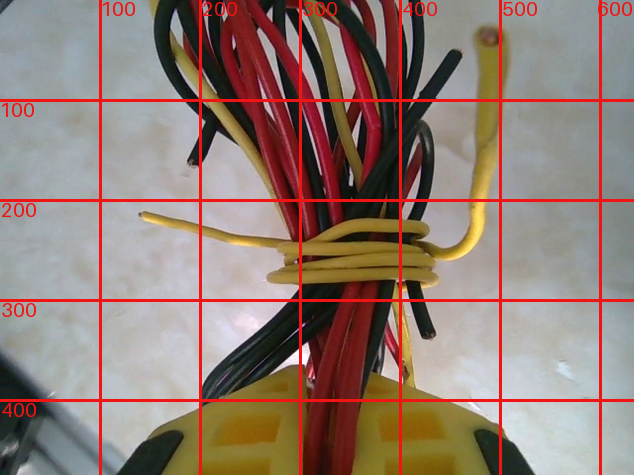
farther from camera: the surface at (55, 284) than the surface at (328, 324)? yes
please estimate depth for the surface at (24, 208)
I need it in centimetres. 29.8
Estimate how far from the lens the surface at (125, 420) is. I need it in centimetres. 26.2
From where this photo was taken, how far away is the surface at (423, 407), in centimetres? 7.1
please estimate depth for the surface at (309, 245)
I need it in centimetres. 8.1
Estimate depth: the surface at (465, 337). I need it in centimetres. 19.0
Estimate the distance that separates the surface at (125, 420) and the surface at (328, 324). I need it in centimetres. 24.4
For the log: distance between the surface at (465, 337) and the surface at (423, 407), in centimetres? 13.1
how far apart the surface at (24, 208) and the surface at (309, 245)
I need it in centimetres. 31.4
